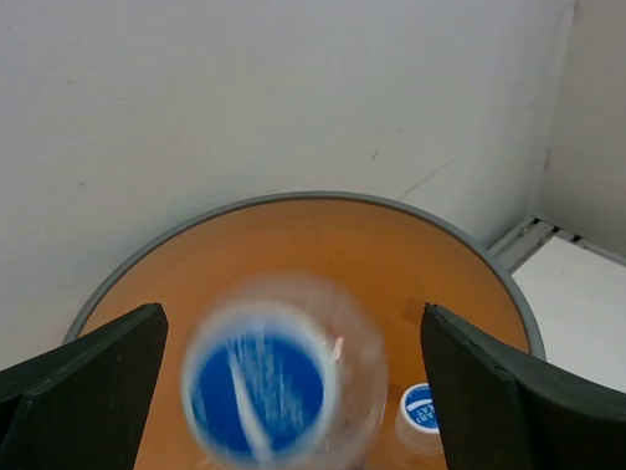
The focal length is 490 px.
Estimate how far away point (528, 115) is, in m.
0.595
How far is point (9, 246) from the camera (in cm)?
26.4
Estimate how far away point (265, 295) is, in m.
0.355
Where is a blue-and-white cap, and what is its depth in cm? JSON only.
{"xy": [417, 429], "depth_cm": 23.6}
